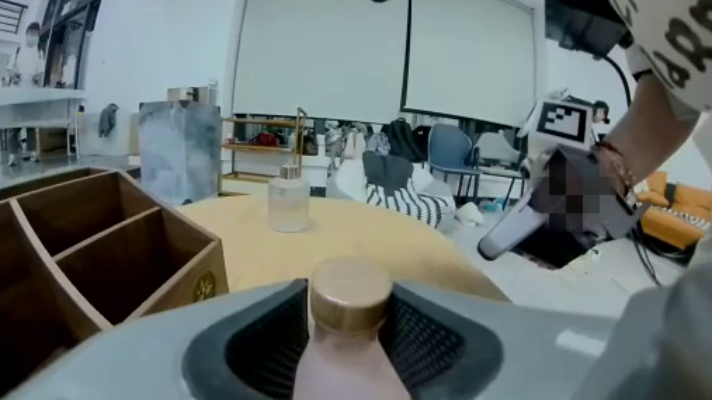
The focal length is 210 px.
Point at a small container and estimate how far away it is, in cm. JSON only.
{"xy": [289, 191], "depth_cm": 30.8}
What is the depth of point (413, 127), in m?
2.232
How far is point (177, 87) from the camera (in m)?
1.743
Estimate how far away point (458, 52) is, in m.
1.969
